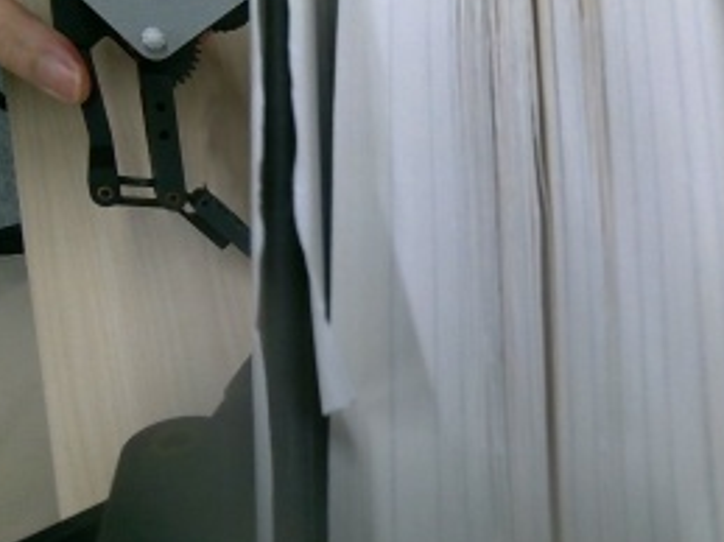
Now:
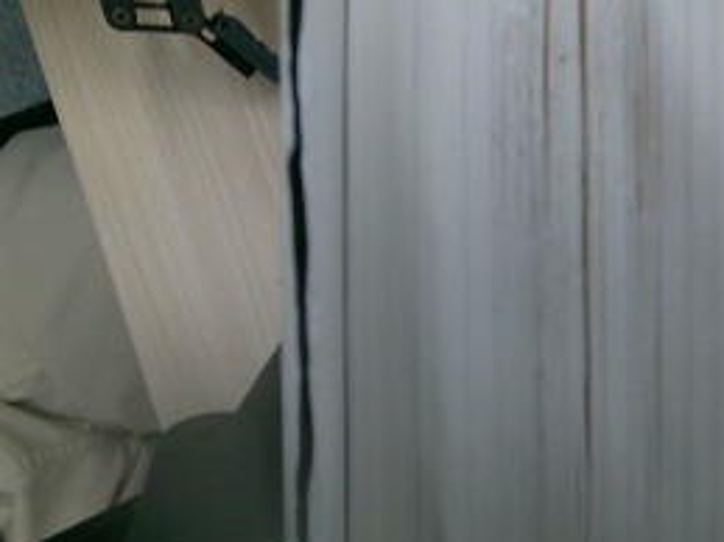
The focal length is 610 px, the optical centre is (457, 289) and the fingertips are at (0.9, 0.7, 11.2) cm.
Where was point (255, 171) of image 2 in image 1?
[214, 334]
